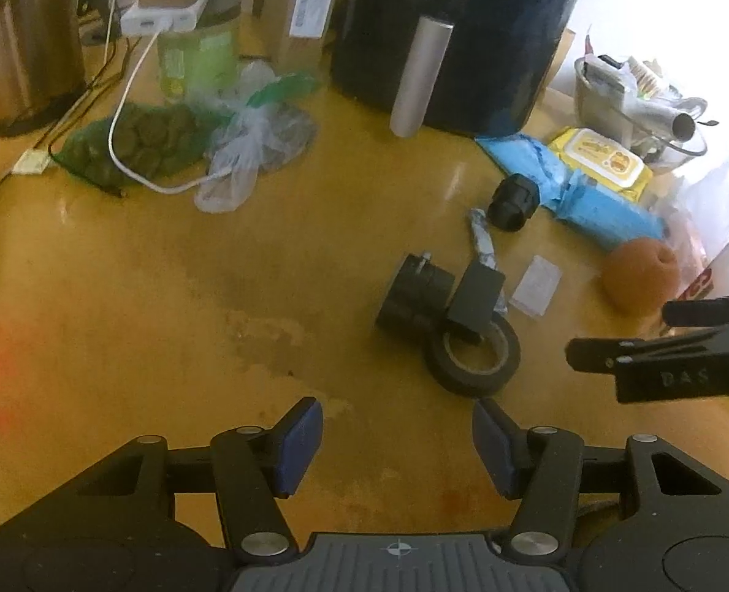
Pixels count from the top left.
Input: How far is the spot at (32, 276) from where the picture was taken?
Output: 32.0 centimeters.
Input: How far is the spot at (379, 123) from where the picture was taken?
Output: 50.4 centimeters.
Input: How far is the spot at (450, 167) from where the picture was taken?
Output: 47.9 centimeters.
Input: How far is the spot at (176, 435) from where the picture was taken?
Output: 27.7 centimeters.
Input: How far is the spot at (590, 235) from where the picture was taken?
Output: 44.5 centimeters.
Input: How far is the spot at (346, 270) from where the picture was taken?
Output: 37.5 centimeters.
